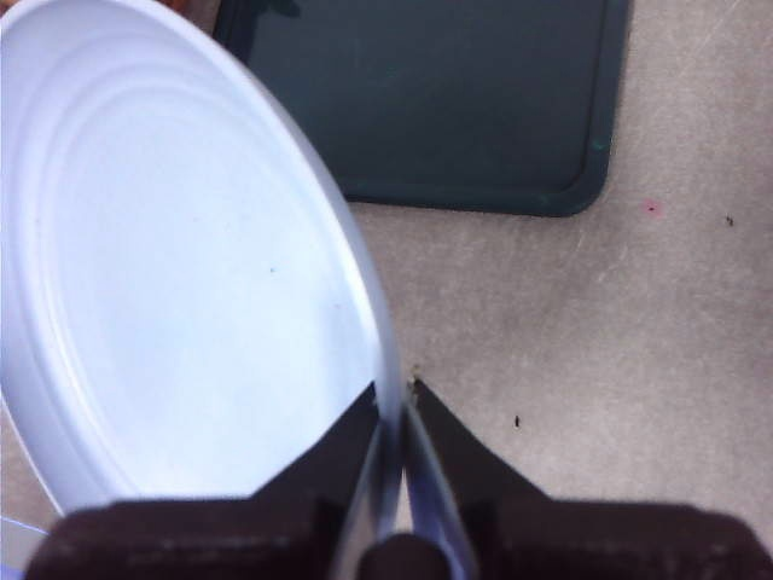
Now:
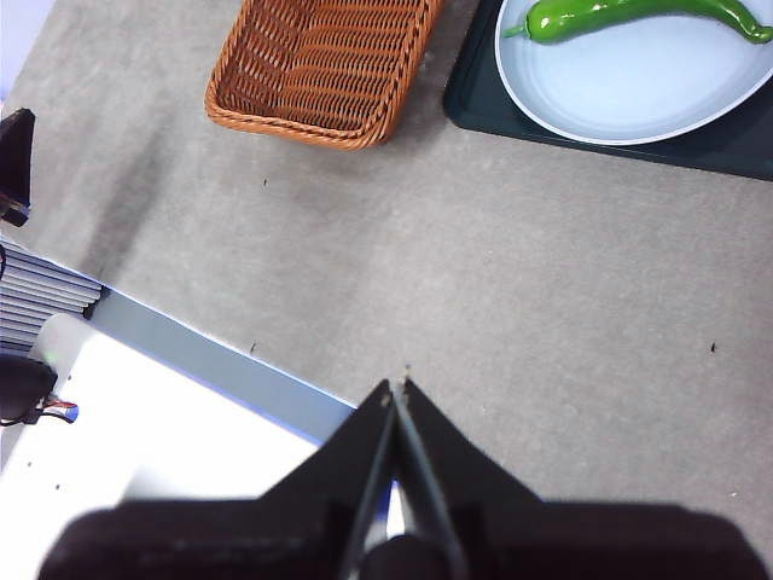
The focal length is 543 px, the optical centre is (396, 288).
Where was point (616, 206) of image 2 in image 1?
[394, 265]
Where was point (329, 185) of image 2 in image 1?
hidden
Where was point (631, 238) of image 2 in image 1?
[414, 302]
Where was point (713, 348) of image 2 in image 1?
[516, 422]
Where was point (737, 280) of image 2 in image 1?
[529, 338]
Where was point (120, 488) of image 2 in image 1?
out of view
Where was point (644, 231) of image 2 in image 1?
[427, 292]
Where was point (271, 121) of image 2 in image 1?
out of view
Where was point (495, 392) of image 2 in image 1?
hidden
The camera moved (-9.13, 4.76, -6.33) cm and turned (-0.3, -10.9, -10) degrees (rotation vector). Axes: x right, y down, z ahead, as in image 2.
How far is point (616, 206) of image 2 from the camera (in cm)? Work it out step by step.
Match in image 1: (394, 265)
Lens distortion: small
Corrected for the turn = (394, 265) rotated by (0.3, 10.9, 10) degrees = (502, 271)
Disparity in x = 502 - 616 = -114 px
Pixels from centre = 502 - 396 = 106 px
Depth = (focal length * move right - pixels from centre * move ahead) / disparity = (543 * (-9.13) - 106 * (-6.33)) / (-114) = (-4957.59 - (-670.98)) / (-114) = -4286.61 / (-114) = 37.6 cm
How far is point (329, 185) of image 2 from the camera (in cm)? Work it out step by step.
Match in image 1: hidden, so can't triangulate
Depth ≈ 48.7 cm
